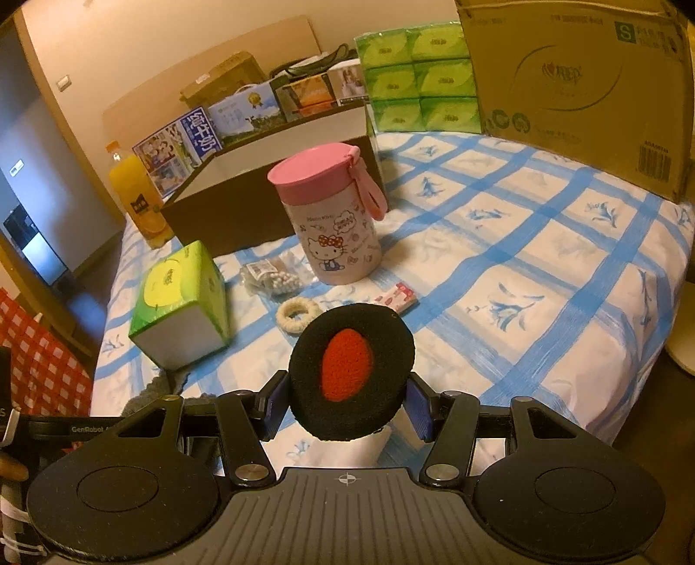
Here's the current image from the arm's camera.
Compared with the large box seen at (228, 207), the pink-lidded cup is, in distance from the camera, closer.
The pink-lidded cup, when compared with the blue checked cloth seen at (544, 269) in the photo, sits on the left.
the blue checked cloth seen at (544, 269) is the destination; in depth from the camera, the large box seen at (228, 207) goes closer
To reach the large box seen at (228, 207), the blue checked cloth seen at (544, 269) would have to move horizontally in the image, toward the left.
